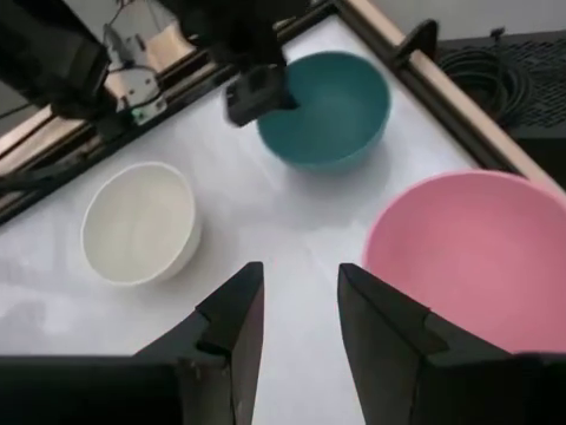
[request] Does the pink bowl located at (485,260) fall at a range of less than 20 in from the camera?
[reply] Yes
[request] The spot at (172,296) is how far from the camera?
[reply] Around 478 mm
